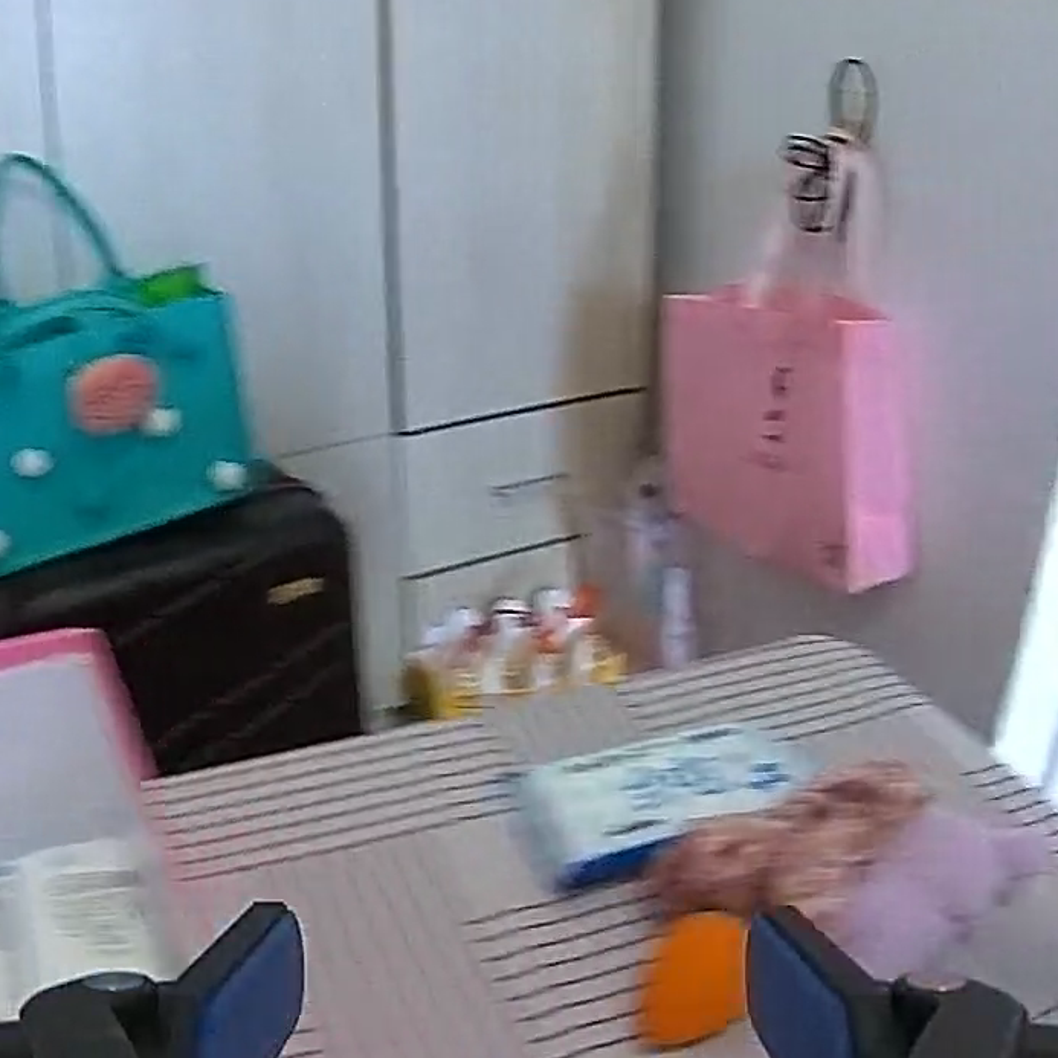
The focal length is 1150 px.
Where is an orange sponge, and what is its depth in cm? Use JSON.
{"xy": [698, 971], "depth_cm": 37.6}
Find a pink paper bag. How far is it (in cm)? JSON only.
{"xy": [782, 385], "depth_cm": 108.0}
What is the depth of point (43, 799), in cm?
42.5
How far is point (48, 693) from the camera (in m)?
0.405
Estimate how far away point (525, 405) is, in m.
1.365
